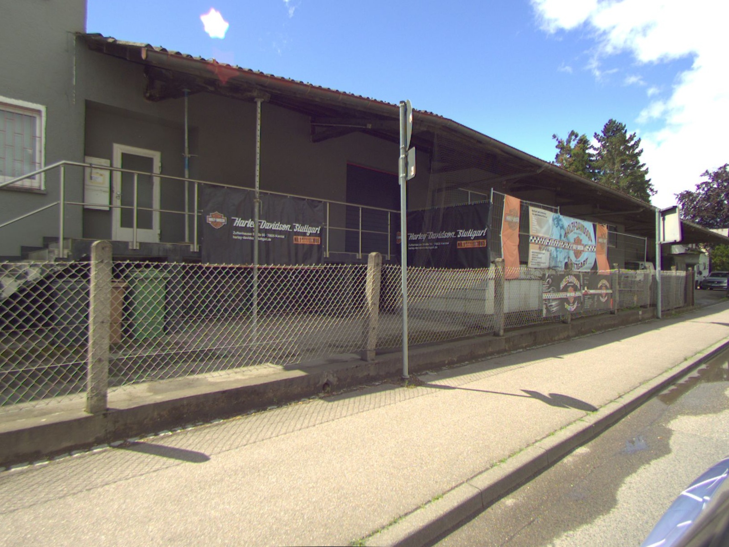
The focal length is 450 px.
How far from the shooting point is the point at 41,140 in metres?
7.31

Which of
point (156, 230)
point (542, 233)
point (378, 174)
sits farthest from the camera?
point (378, 174)

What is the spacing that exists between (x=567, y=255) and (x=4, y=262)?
1230 cm

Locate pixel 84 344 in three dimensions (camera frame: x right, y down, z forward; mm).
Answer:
(-3950, 973, 6141)

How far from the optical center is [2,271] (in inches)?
242

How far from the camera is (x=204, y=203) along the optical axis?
762cm

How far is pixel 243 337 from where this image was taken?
7267mm

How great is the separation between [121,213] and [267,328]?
489 centimetres

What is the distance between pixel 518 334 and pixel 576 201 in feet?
45.1

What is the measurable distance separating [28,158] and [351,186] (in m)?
7.67

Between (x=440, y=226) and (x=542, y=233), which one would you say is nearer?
(x=440, y=226)

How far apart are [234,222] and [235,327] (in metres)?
1.85

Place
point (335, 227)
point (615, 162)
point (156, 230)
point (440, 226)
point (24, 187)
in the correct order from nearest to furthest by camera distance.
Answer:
point (24, 187)
point (156, 230)
point (440, 226)
point (335, 227)
point (615, 162)

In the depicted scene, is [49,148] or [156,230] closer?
[49,148]

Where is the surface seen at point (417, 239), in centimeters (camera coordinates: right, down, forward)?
(123, -78, 1086)

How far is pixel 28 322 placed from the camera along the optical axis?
2.99 meters

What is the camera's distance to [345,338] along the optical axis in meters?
7.49

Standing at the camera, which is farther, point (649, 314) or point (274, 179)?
point (649, 314)

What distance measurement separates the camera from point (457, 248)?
10065 mm

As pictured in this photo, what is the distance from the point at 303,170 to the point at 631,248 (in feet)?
106

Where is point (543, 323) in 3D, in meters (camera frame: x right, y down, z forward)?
(3.64, 0.98, 9.52)

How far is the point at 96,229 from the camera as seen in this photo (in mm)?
8347

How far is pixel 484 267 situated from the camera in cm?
960
